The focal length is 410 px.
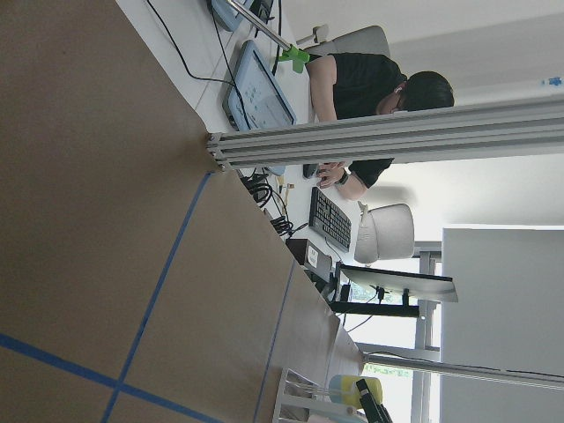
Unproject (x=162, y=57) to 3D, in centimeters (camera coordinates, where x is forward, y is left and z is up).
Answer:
(74.1, 21.7, 28.3)

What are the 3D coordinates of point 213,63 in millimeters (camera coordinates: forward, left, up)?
(888, 149, 325)

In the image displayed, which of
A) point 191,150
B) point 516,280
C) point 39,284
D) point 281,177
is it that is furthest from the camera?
point 516,280

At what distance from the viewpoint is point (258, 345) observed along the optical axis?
2.750 feet

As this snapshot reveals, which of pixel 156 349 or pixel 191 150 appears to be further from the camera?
pixel 191 150

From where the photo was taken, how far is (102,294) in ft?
1.615

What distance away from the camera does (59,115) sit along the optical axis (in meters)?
0.444

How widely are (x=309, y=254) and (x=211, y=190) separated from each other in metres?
0.561

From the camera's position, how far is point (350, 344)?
4.722 feet

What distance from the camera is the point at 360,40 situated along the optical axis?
1973 millimetres

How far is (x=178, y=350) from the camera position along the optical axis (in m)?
0.615

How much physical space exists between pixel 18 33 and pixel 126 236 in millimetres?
250

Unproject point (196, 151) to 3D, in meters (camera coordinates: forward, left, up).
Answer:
(0.660, 0.137, 0.101)

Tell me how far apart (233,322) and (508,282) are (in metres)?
2.411

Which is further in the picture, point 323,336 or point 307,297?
point 323,336

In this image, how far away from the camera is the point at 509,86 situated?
2.270 meters

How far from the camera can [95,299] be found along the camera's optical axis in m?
0.483

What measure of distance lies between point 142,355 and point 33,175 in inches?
10.71

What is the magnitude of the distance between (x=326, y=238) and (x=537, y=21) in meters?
1.871

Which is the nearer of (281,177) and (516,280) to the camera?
(281,177)

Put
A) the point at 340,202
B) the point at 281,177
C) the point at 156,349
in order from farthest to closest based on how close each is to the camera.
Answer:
the point at 340,202, the point at 281,177, the point at 156,349

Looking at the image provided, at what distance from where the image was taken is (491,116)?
1.640ft

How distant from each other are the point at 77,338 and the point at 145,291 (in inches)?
4.46
